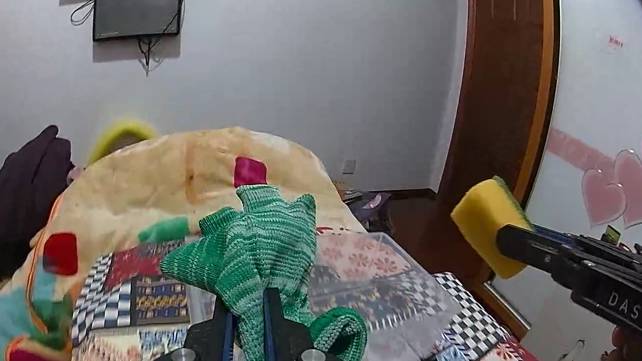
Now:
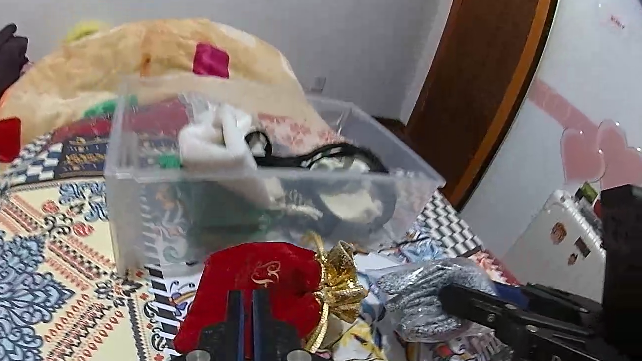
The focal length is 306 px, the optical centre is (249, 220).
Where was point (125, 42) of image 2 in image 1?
[169, 156]
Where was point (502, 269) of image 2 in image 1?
[521, 355]
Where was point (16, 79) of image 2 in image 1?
[65, 187]
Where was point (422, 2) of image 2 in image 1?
[436, 66]
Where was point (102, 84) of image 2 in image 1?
[150, 200]
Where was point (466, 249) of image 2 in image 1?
[488, 345]
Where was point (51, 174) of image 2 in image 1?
[128, 319]
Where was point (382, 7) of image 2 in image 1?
[400, 79]
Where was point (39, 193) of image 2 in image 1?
[121, 339]
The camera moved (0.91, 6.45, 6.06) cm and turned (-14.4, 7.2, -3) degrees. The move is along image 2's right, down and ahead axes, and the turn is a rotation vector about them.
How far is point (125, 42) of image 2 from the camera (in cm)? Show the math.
Same point in image 1: (169, 156)
Lens distortion: too large to triangulate
Depth ≈ 53.7 cm
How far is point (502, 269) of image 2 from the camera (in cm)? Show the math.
Same point in image 1: (521, 355)
Lens distortion: too large to triangulate
Depth ≈ 28.5 cm
